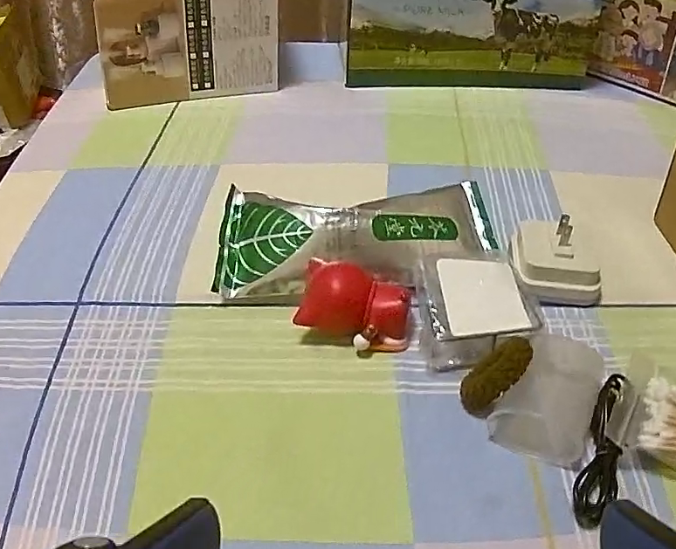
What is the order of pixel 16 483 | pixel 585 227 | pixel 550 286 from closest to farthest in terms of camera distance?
pixel 16 483, pixel 550 286, pixel 585 227

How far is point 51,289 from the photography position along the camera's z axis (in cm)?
44.4

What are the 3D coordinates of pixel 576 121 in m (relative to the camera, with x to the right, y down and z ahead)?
(0.243, -0.164, 0.638)

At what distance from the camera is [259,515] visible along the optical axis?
1.034ft

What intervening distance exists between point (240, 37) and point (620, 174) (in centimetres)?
38.7

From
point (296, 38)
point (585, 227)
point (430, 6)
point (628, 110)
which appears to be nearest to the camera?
point (585, 227)

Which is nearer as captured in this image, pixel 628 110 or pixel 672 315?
pixel 672 315

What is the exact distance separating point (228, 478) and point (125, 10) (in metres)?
0.457

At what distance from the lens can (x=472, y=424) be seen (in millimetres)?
359

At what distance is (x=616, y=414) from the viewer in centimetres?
33.5

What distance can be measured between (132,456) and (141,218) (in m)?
0.220

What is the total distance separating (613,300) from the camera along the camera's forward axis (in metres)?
0.439

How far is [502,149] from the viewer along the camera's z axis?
1.923ft

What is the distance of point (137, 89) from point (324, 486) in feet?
1.529

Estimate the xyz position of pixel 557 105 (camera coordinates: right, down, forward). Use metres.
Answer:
(0.232, -0.188, 0.665)

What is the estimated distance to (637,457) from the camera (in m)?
0.336

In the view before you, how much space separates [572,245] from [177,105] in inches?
16.40

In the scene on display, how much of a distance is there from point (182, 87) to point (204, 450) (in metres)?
0.417

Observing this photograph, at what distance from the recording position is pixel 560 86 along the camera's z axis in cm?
69.0

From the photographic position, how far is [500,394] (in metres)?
0.347

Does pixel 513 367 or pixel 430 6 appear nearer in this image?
pixel 513 367

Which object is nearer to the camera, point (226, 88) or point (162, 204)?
point (162, 204)

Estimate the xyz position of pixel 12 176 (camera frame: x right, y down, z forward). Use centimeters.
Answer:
(-30.4, -9.7, 55.4)
